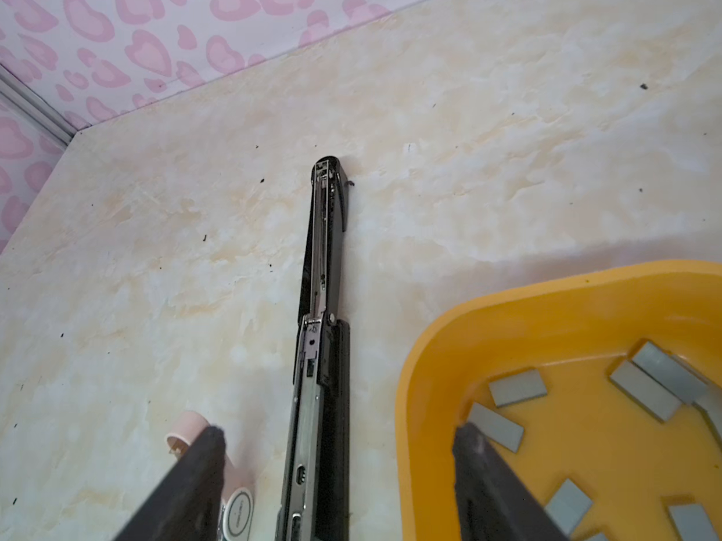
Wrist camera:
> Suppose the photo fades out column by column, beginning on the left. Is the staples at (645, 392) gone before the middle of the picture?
No.
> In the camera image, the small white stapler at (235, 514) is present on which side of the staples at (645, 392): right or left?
Left.
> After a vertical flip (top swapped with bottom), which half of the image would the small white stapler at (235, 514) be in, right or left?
Left.
